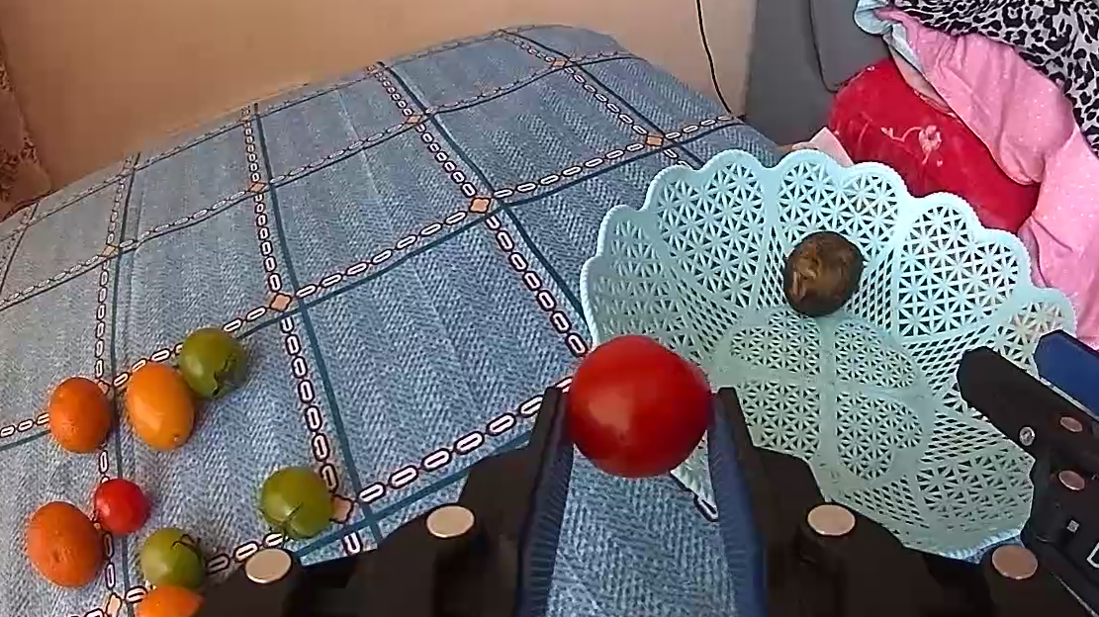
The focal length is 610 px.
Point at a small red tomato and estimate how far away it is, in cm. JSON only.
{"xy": [639, 403], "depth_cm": 11.0}
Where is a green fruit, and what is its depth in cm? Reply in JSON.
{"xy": [298, 506], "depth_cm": 18.6}
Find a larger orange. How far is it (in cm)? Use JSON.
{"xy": [160, 412], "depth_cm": 20.4}
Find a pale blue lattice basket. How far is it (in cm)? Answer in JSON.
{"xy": [853, 391], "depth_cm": 24.9}
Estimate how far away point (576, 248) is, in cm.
32.1
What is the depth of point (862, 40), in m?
1.32
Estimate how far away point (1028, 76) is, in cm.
95.9
